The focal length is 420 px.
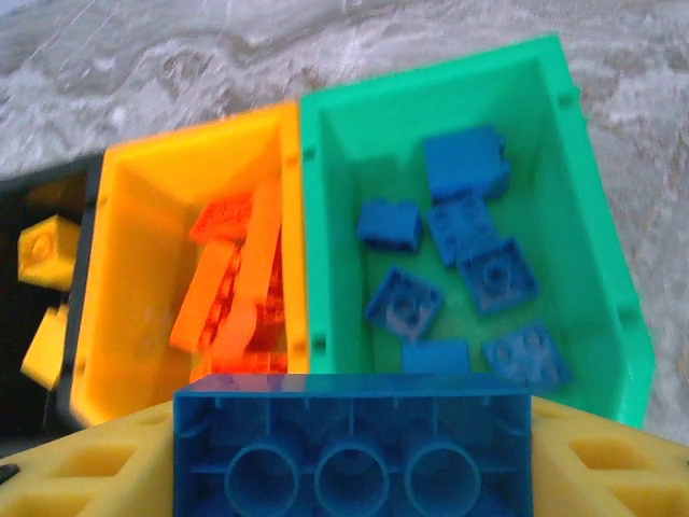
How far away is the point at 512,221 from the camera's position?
0.779ft

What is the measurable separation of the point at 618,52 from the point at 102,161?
31.1 cm

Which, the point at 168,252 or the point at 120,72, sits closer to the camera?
the point at 168,252

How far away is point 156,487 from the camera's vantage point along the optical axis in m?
0.070

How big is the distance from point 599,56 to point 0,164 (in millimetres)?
501

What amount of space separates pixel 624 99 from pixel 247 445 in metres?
0.276

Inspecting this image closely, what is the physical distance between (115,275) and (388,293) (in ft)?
0.480

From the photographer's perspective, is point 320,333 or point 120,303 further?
point 120,303

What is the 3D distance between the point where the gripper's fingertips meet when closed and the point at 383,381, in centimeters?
2.0

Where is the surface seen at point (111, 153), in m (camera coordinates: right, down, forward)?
(-0.134, -0.060, 0.238)

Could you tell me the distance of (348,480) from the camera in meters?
0.073

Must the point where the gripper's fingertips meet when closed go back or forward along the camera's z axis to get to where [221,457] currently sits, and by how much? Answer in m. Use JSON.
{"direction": "back", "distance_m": 0.019}

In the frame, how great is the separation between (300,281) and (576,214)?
0.114 m

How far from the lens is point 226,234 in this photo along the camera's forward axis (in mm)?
253

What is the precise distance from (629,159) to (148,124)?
0.349 m

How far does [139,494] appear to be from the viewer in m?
0.064

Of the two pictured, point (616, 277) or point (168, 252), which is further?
point (168, 252)

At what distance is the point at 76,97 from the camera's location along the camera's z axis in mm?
388

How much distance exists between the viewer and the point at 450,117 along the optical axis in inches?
8.52

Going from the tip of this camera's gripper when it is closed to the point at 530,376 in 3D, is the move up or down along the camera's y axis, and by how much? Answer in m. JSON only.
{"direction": "down", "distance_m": 0.019}

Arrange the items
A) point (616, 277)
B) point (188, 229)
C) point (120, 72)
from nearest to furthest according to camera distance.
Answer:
point (616, 277) < point (188, 229) < point (120, 72)

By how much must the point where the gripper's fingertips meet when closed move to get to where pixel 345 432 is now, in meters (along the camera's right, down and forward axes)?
(-0.001, -0.005, -0.019)

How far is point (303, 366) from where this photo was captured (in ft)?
0.558

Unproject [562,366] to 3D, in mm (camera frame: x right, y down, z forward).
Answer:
(100, 50, 193)

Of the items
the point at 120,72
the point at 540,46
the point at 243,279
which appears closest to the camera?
the point at 540,46

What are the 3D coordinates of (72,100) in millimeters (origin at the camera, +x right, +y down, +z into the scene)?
(-255, -148, 388)

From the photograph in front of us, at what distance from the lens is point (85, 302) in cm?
21.2
